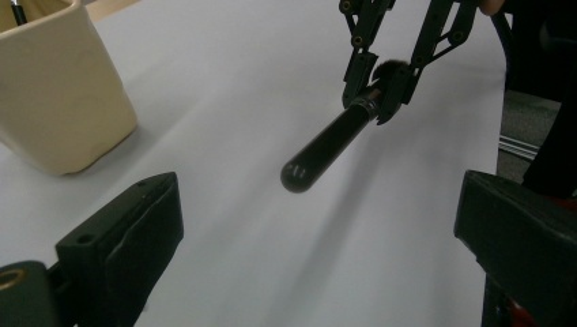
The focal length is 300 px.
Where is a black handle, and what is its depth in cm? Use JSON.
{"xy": [310, 161], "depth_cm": 14.1}
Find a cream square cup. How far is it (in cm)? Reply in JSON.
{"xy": [67, 112], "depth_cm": 19.8}
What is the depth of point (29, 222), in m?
0.206
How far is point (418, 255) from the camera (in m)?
0.201
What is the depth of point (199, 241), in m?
0.202
